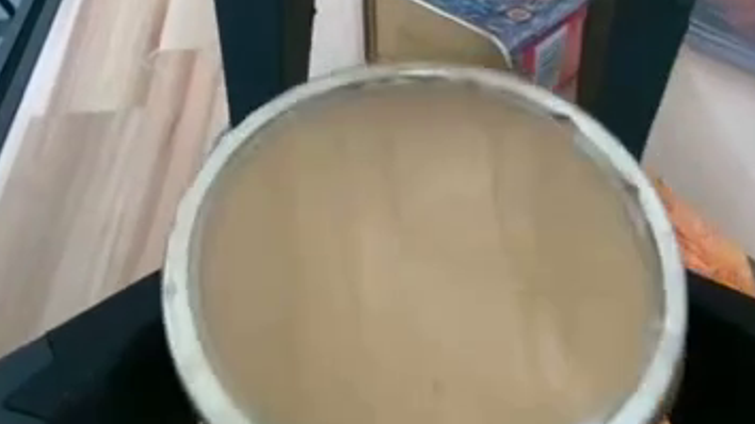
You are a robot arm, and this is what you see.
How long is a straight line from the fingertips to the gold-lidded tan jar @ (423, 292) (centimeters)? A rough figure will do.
3 cm.
